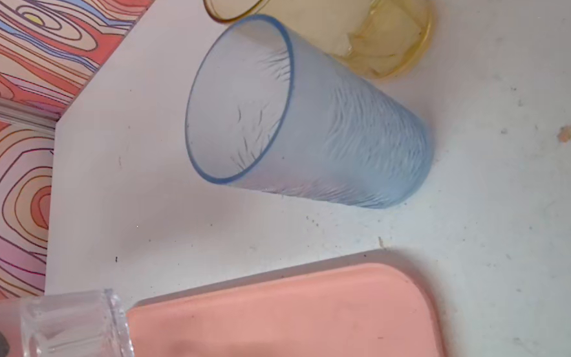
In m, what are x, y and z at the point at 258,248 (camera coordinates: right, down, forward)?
(-0.027, 0.058, 0.388)

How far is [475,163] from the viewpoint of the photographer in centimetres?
28.7

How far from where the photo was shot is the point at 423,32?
0.316 metres

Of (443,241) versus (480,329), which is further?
(443,241)

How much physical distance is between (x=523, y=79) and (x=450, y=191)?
67 millimetres

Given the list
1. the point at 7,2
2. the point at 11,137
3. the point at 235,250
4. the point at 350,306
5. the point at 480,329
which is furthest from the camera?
the point at 11,137

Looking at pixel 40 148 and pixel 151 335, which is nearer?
pixel 151 335

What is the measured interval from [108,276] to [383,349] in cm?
41.7

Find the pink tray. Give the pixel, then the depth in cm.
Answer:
[315, 337], 33.0 cm

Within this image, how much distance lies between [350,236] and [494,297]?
0.093 meters

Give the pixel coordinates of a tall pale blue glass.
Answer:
(310, 134)

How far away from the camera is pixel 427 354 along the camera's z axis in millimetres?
280

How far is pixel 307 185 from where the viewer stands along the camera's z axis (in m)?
0.239

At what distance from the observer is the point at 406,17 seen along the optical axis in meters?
0.294

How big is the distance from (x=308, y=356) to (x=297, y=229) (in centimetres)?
9.0

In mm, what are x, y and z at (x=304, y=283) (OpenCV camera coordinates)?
(10, 76, 345)

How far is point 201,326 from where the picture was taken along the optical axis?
415 mm

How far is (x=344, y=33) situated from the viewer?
0.269 meters

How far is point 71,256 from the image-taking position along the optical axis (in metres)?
0.674
